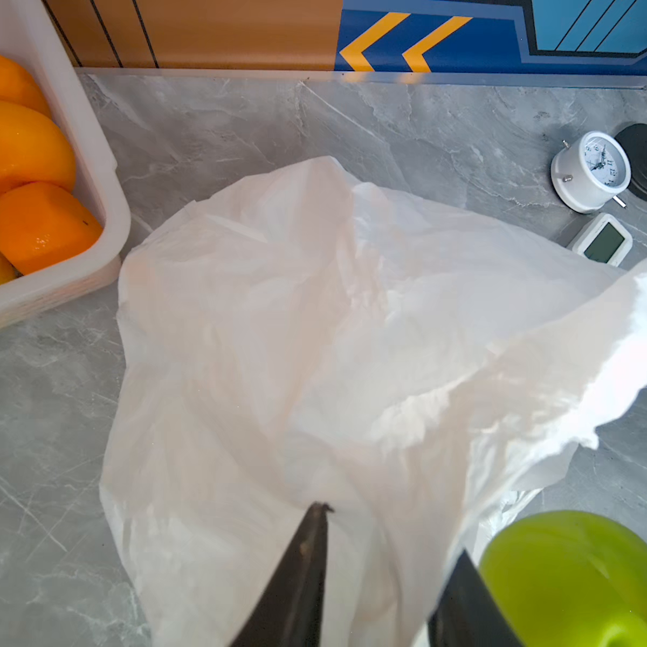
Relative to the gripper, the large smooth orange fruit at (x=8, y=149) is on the left.
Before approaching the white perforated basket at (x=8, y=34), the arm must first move 293 millimeters left and 148 millimeters up.
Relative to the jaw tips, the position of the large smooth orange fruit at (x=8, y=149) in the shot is higher.
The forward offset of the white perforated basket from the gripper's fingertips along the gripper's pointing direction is 300 millimeters.
